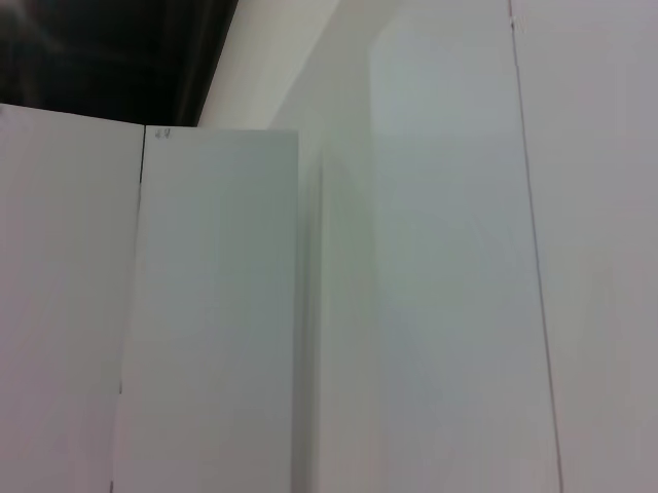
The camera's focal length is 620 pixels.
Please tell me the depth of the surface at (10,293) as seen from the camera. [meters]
The camera is 1.346 meters from the surface at (10,293).
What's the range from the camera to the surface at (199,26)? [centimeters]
Its depth is about 335.5 centimeters.
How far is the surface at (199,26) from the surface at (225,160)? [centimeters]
My estimate is 217.6 centimeters.
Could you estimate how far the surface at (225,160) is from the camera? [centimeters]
I'd estimate 147.2 centimeters.
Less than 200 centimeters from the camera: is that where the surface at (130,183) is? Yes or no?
yes
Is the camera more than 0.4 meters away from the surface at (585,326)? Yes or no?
yes
